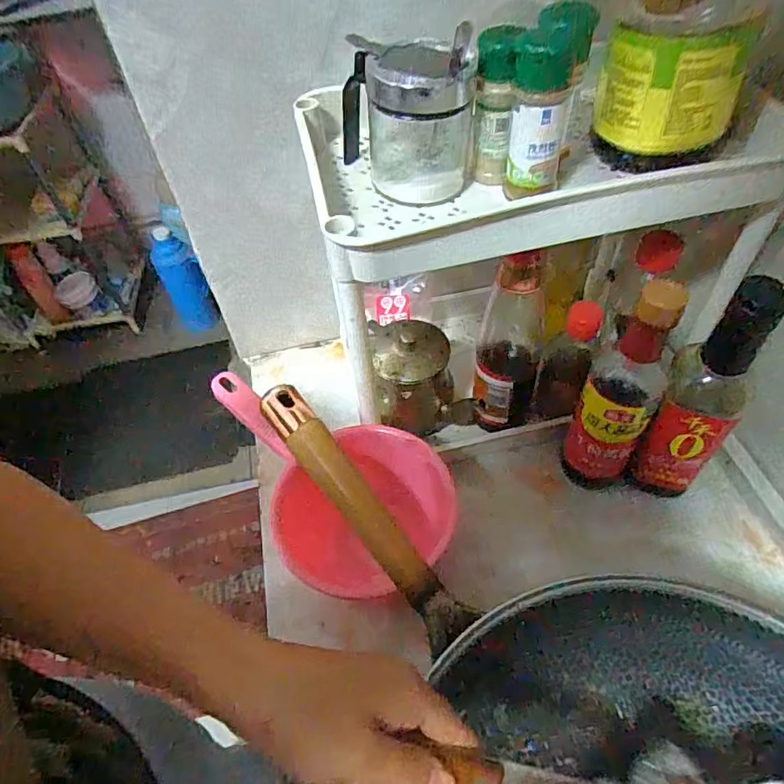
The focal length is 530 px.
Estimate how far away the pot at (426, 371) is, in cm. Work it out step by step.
Edge pixels: (420, 320), (420, 437)
True size ~ 12.5 cm
Apparent size = 437 - 320 = 117 px
Distance = focal length * true size / apparent size = 530 * 12.5 / 117 = 56.6 cm
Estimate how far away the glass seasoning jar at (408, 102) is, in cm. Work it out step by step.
Edge pixels: (413, 40), (414, 206)
True size ~ 12.6 cm
Apparent size = sqrt((414 - 413)**2 + (206 - 40)**2) = 166 px
Distance = focal length * true size / apparent size = 530 * 12.6 / 166 = 40.2 cm
